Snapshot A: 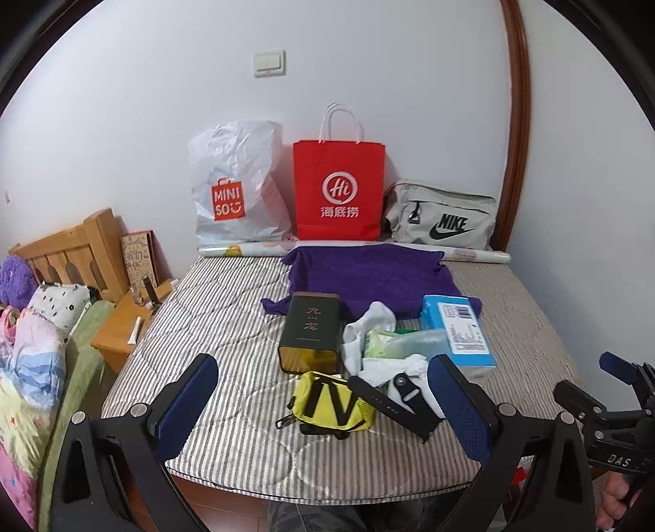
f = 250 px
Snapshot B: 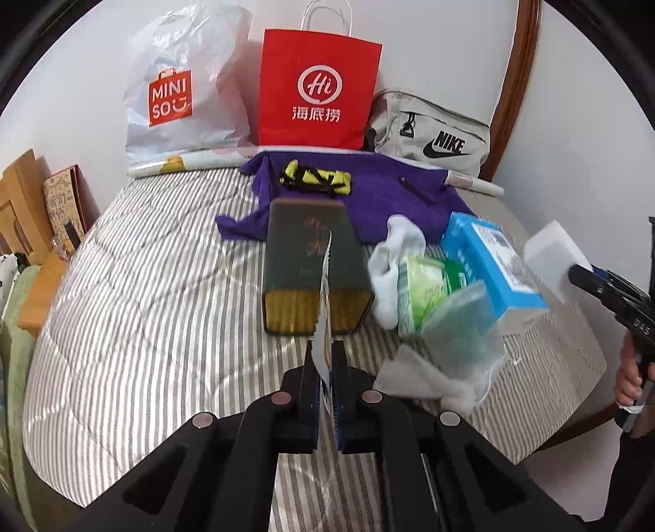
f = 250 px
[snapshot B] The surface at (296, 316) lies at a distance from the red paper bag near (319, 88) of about 0.439m.
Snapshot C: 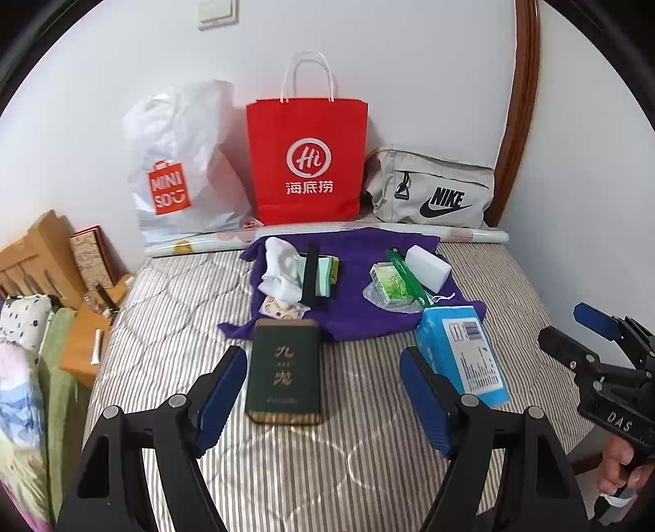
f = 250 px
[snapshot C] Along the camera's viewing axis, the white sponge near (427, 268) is 0.399m out.
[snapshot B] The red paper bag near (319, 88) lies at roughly 0.373m from the camera.
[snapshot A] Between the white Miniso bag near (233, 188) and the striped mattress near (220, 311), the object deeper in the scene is the white Miniso bag.
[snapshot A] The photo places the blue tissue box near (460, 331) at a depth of 0.335m.
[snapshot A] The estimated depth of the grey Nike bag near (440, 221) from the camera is 0.606m.
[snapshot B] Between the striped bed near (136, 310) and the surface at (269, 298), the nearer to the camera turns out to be the surface at (269, 298).
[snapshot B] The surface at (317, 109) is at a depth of 0.409m.
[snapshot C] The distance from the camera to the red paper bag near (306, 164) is 0.452m.
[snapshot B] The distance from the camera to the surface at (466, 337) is 0.213m.
